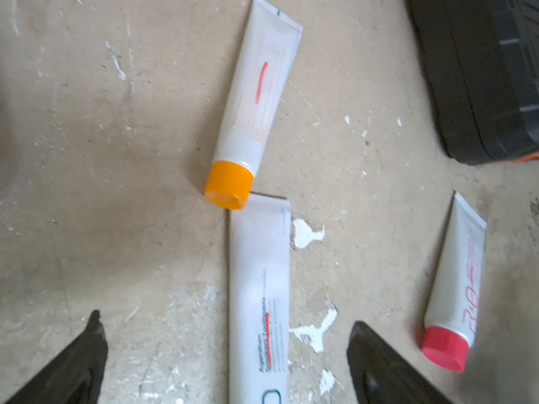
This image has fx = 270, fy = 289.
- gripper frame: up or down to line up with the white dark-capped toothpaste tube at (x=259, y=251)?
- Down
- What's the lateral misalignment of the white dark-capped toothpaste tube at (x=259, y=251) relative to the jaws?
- Right 0.7 inches
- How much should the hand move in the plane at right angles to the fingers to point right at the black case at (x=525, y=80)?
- Right 10.1 inches, up 2.3 inches
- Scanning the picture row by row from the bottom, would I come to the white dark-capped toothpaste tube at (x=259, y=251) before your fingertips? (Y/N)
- N
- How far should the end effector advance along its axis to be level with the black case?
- ~7.4 inches
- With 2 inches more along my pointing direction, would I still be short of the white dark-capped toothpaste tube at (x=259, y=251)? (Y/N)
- Y
